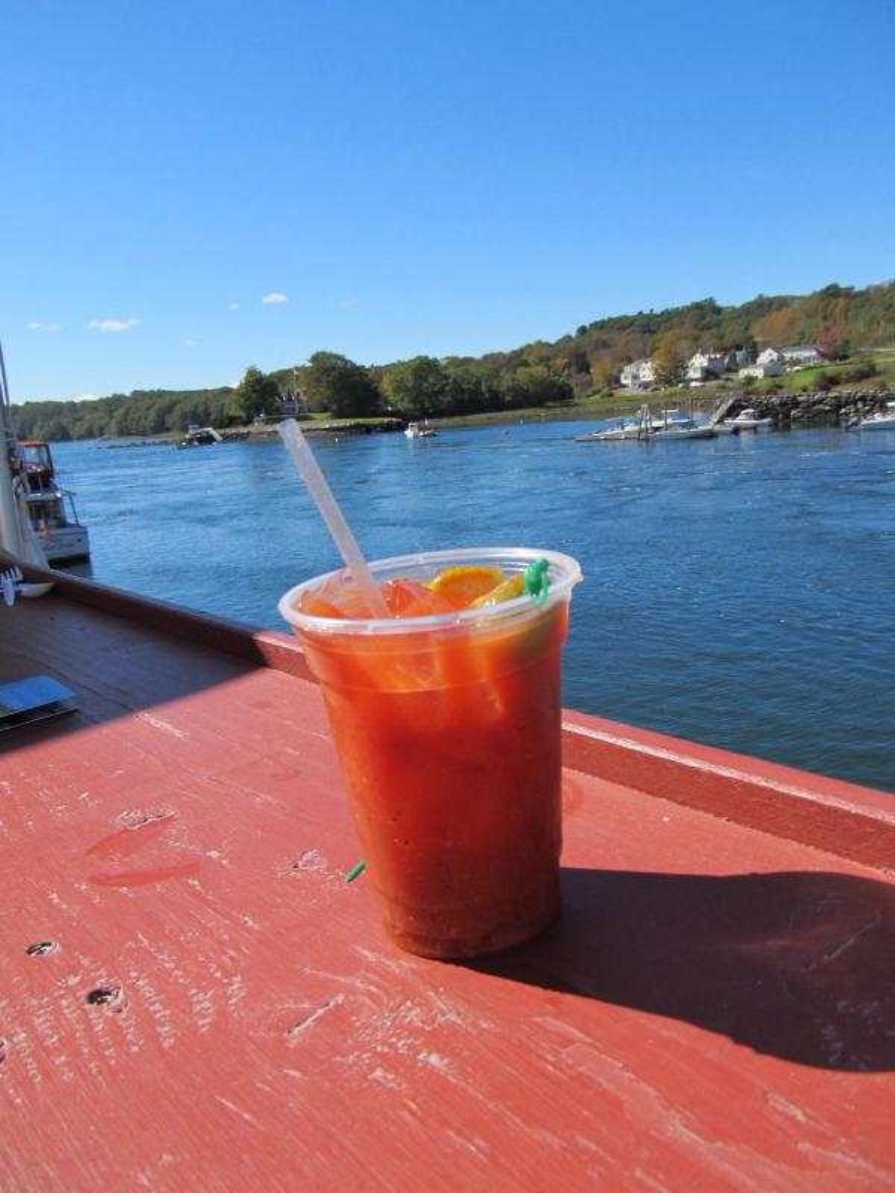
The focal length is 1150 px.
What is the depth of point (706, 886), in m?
0.412
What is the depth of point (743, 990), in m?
0.358
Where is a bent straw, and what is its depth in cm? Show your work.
Pixel: (331, 515)
Endpoints: (284, 421), (384, 616)
Apparent span = √((384 − 284)² + (616 − 421)²) = 219 px
Physical span ≈ 6.9 cm
Distance from the camera = focal length × physical span ÷ apparent span = 1150 × 6.9 ÷ 219 = 36.2 cm
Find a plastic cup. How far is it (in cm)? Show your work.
Pixel: (449, 750)
Endpoints: (428, 553), (473, 956)
Apparent span = √((473 − 428)² + (956 − 553)²) = 406 px
Physical span ≈ 13.1 cm
Distance from the camera = focal length × physical span ÷ apparent span = 1150 × 13.1 ÷ 406 = 37.1 cm
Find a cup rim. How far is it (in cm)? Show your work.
Pixel: (431, 622)
Endpoints: (279, 613), (581, 571)
Apparent span = √((581 − 279)² + (613 − 571)²) = 305 px
Physical span ≈ 9.7 cm
Distance from the camera = focal length × physical span ÷ apparent span = 1150 × 9.7 ÷ 305 = 36.6 cm
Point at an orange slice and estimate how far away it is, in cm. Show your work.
Pixel: (466, 583)
Endpoints: (431, 589), (503, 574)
Apparent span = √((503 − 431)² + (589 − 574)²) = 74 px
Physical span ≈ 2.5 cm
Distance from the camera = focal length × physical span ÷ apparent span = 1150 × 2.5 ÷ 74 = 38.9 cm
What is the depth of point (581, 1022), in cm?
35.3
